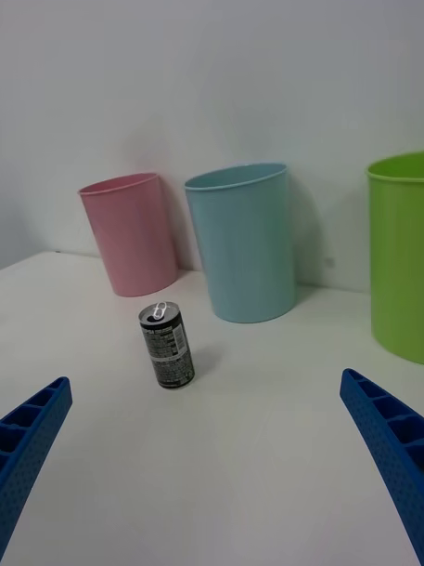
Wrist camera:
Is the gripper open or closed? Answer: It's open
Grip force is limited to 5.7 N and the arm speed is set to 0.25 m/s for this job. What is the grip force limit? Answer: The grip force limit is 5.7 N.
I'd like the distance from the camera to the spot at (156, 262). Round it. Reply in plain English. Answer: It's roughly 29in from the lens.
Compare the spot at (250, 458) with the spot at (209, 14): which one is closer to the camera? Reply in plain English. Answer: That's the spot at (250, 458).
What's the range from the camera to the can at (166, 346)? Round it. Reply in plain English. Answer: I'd estimate 18in.
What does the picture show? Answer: A gripper's blue fingers reach over a white surface holding a small dark can, with pink, light blue and green bins behind it.
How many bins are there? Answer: Three bins
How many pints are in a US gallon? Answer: Eight pints
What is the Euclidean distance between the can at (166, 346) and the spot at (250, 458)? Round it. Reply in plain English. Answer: About 6in.
